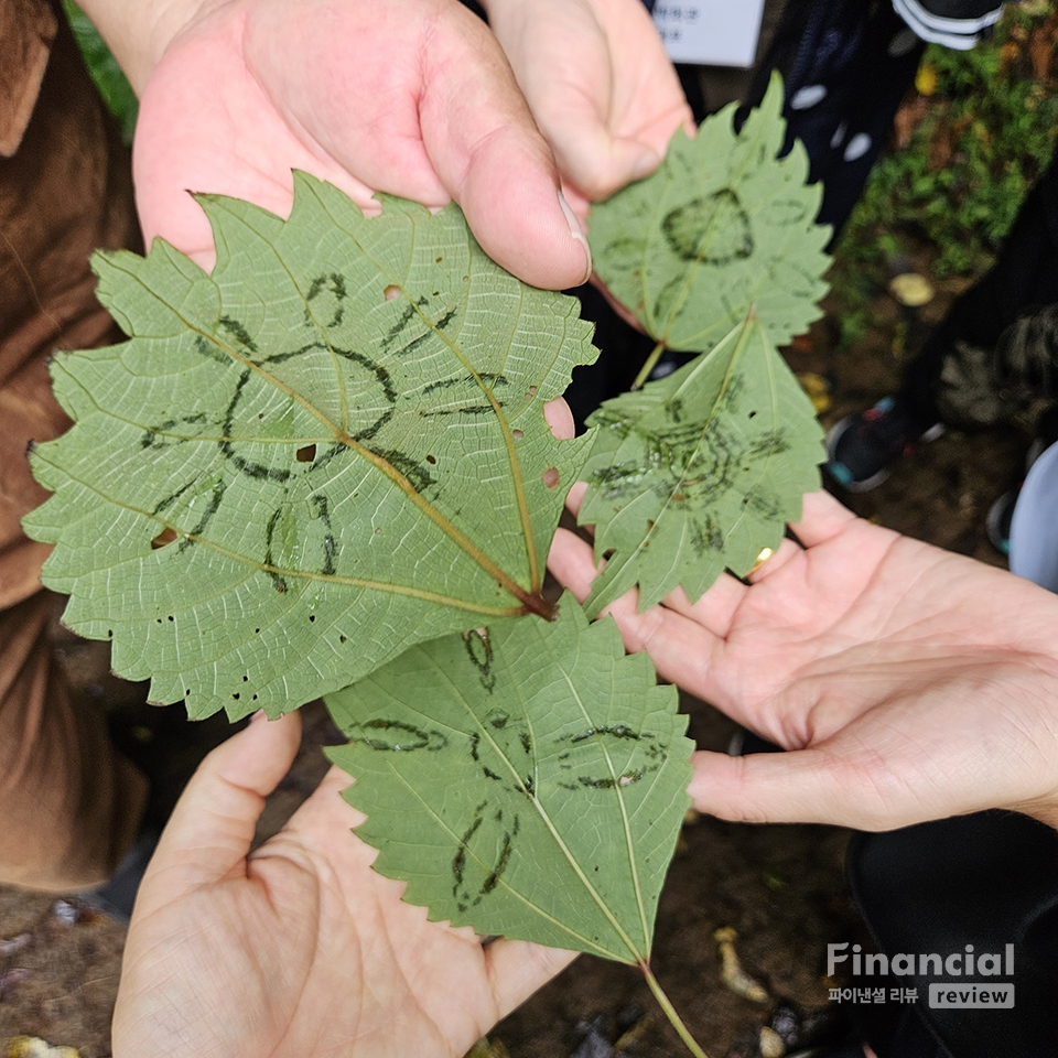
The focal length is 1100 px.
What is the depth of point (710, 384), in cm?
96.1
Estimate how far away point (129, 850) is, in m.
1.292
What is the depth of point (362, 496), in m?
0.768
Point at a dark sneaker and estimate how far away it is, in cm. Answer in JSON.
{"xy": [873, 443], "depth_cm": 164.6}
